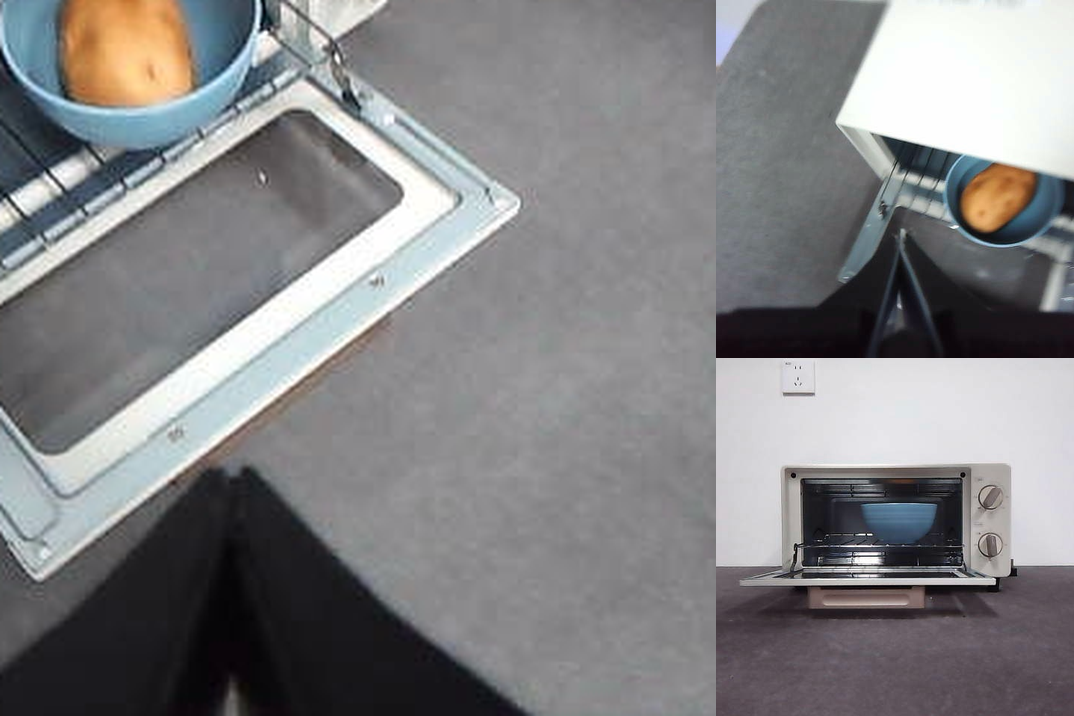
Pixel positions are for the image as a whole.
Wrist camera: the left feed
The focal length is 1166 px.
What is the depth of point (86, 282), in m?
0.615
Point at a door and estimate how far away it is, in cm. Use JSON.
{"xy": [416, 168], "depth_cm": 59.1}
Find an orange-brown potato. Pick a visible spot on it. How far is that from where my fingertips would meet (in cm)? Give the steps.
Where the fingertips would meet: at (237, 553), depth ≈ 12.3 cm
Orange-brown potato: at (124, 37), depth ≈ 55.3 cm
Forward = object depth - fingertip depth = 55.3 - 12.3 = 43.0 cm
Right of the fingertips ≈ -5.0 cm
Down from the fingertips ≈ -14.1 cm
Distance = √(forward² + right² + down²) = √(43.0² + (-5.0)² + (-14.1)²) = 45.5 cm
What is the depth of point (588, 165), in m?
0.635
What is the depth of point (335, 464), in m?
0.551
